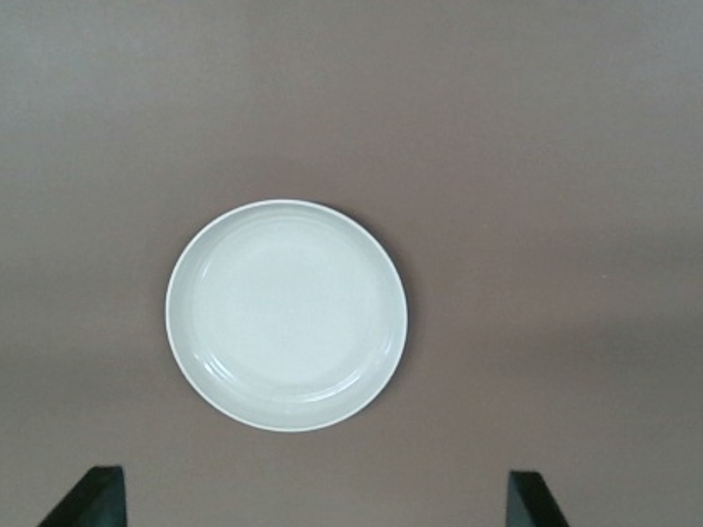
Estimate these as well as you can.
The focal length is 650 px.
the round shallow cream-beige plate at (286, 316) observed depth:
553 millimetres.
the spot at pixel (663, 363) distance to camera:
547 millimetres.
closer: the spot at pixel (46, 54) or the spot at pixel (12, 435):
The spot at pixel (46, 54).
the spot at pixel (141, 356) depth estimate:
576 millimetres.
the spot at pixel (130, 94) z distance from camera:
524 millimetres.
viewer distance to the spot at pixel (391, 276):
526 millimetres.
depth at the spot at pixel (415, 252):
539 millimetres.
